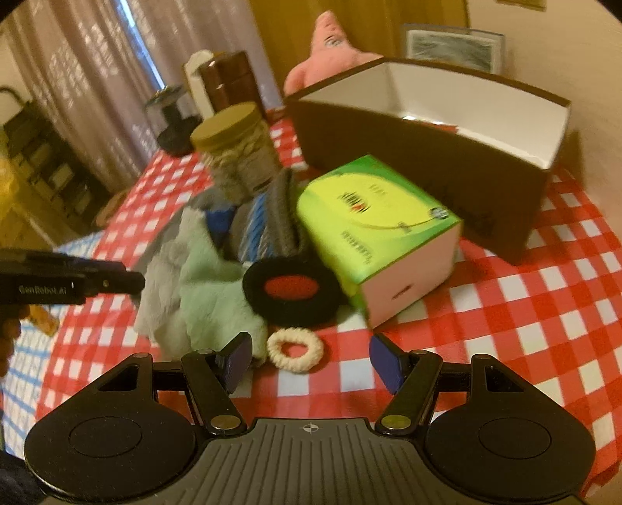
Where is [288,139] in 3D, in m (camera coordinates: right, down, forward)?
(-0.043, -0.249, 0.522)

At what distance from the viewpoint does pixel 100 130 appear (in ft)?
4.685

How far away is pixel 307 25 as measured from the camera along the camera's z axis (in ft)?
1.613

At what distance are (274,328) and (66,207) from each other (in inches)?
86.31

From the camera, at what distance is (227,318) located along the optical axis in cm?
26.1

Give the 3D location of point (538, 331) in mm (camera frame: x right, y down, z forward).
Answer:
(206, 57, 199)

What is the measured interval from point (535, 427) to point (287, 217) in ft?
0.771

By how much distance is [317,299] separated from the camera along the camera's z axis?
0.254 metres

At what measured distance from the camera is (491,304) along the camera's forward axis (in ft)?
0.758

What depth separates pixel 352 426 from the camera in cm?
6.1

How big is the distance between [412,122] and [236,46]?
1.453m

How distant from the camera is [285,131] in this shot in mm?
552

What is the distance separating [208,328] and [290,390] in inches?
3.80

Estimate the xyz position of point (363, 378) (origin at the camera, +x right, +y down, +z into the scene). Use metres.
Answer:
(0.044, 0.091, 0.226)

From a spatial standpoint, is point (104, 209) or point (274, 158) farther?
point (104, 209)

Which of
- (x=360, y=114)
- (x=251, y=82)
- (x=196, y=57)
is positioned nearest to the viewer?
(x=360, y=114)

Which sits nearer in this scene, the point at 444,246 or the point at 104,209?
the point at 444,246

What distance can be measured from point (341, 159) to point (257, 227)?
146 mm

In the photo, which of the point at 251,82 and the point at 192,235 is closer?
the point at 192,235

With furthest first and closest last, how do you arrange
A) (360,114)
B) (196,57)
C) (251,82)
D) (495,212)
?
(196,57) → (251,82) → (360,114) → (495,212)

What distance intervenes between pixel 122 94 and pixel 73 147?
70.9 centimetres

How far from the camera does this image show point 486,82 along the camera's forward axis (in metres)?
0.317

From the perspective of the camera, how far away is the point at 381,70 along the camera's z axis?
433 mm
